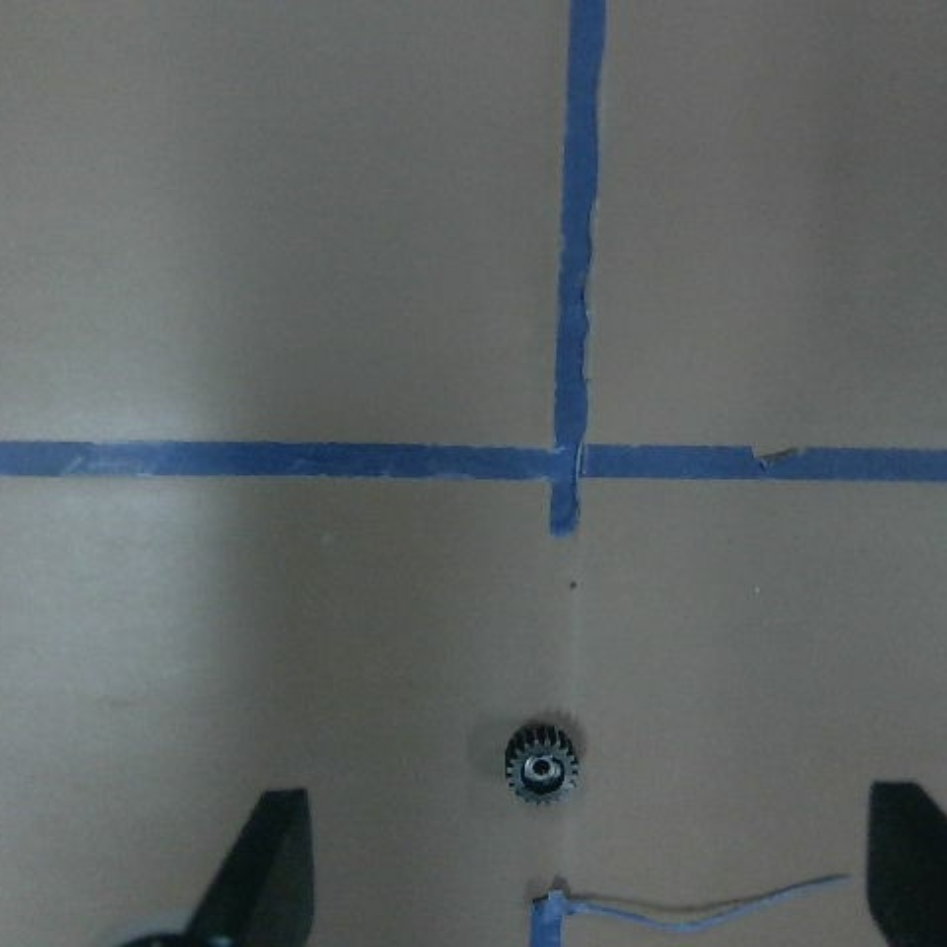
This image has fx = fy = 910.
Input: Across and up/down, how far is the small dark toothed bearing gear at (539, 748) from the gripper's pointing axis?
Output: Left: 0.5cm; down: 3.6cm.
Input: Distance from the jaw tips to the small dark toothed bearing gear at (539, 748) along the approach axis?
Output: 11.0cm.
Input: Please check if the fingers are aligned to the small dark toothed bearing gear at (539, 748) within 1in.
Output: Nope.
